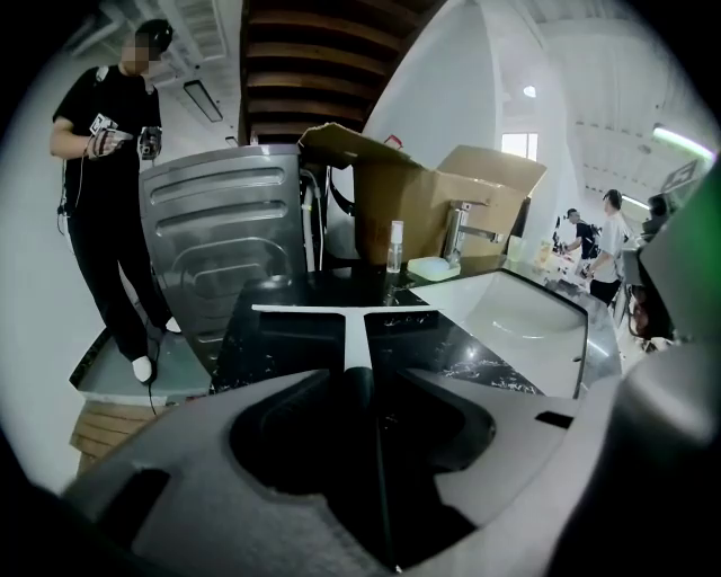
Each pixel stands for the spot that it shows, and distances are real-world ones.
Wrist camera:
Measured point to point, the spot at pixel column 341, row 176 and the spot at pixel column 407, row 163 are 0.960 m apart.
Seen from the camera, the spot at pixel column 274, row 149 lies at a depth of 0.357 m.
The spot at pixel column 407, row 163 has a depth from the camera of 0.353 m.
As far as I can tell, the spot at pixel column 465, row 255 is 0.534 m from the camera.
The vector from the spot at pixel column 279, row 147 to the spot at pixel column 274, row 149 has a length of 0.017 m.
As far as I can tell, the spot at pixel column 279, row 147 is 0.360 m from the camera.
